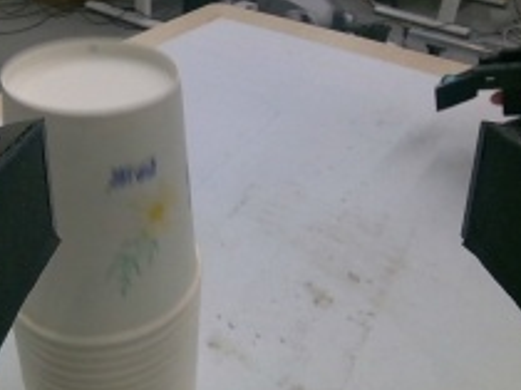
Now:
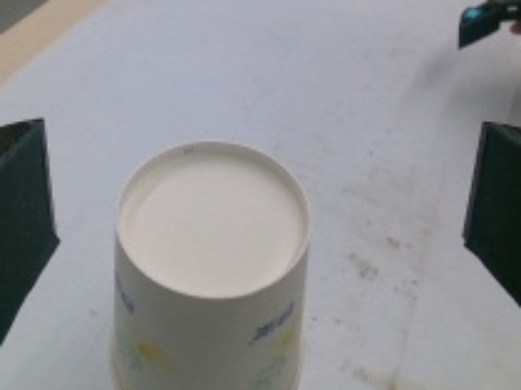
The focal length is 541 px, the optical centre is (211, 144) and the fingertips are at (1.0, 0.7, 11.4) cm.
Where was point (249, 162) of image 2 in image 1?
[142, 61]
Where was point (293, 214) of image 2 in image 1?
[165, 86]
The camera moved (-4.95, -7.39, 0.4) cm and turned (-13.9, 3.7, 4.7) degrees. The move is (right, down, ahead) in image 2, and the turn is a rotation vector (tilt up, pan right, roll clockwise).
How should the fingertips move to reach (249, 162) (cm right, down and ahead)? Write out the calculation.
In image 1: (142, 61)
Lens distortion: small
With the camera's turn undone = (142, 61) rotated by (13.9, -3.7, -4.7) degrees = (87, -75)
Parallax in y = -75 - 162 = -237 px
Pixels from centre = -75 - 144 = -219 px
Depth = (focal length · move down - pixels from centre · move ahead) / parallax = (541 · (-7.39) - (-219) · 0.4) / (-237) = (-3997.99 - (-87.6)) / (-237) = -3910.39 / (-237) = 16.5 cm
Right of the camera = (x - centre x) · depth / focal length = (249 - 211) · 16.5 / 541 = 1.2 cm
Down from the camera = (y - centre y) · depth / focal length = (162 - 144) · 16.5 / 541 = 0.5 cm
Offset = (right, down, depth) - fingertips = (1.2, 0.5, 16.5) - (1.0, 0.7, 11.4) = (0.2, -0.2, 5.1) cm
Would the fingertips close on that exact spot? no
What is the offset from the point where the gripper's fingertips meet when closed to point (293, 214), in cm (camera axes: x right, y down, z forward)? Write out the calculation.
In image 1: (165, 86)
Lens distortion: small
With the camera's turn undone = (165, 86) rotated by (13.9, -3.7, -4.7) degrees = (115, -48)
Parallax in y = -48 - 214 = -262 px
Pixels from centre = -48 - 144 = -192 px
Depth = (focal length · move down - pixels from centre · move ahead) / parallax = (541 · (-7.39) - (-192) · 0.4) / (-262) = (-3997.99 - (-76.8)) / (-262) = -3921.19 / (-262) = 15.0 cm
Right of the camera = (x - centre x) · depth / focal length = (293 - 211) · 15.0 / 541 = 2.3 cm
Down from the camera = (y - centre y) · depth / focal length = (214 - 144) · 15.0 / 541 = 1.9 cm
Offset = (right, down, depth) - fingertips = (2.3, 1.9, 15.0) - (1.0, 0.7, 11.4) = (1.3, 1.2, 3.6) cm
Would the fingertips close on that exact spot? no
